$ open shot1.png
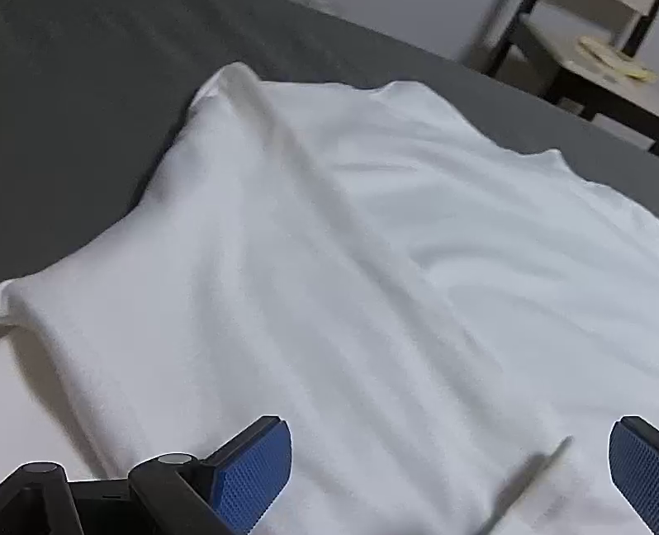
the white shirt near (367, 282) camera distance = 25.3 centimetres
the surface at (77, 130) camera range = 27.0 centimetres
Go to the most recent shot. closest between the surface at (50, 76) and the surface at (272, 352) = the surface at (272, 352)
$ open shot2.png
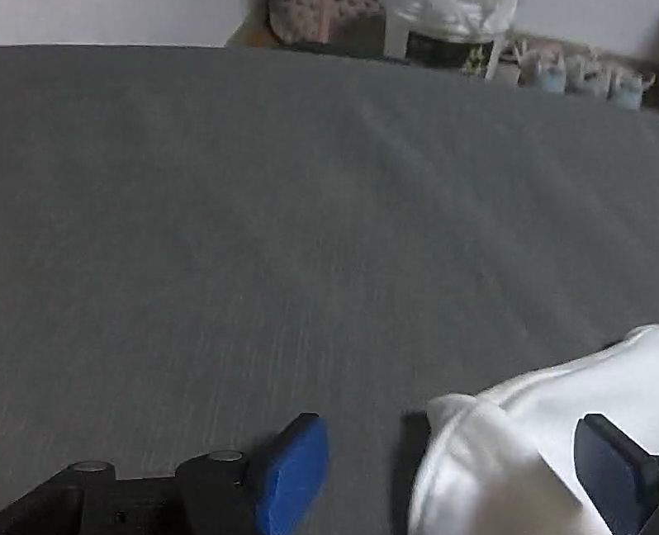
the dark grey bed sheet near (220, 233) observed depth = 22.8 centimetres
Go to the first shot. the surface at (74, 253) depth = 20.1 centimetres
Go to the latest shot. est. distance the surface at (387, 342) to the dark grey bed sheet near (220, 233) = 7.5 centimetres
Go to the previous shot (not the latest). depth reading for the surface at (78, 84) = 29.8 centimetres
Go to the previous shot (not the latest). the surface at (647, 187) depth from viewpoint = 49.0 centimetres
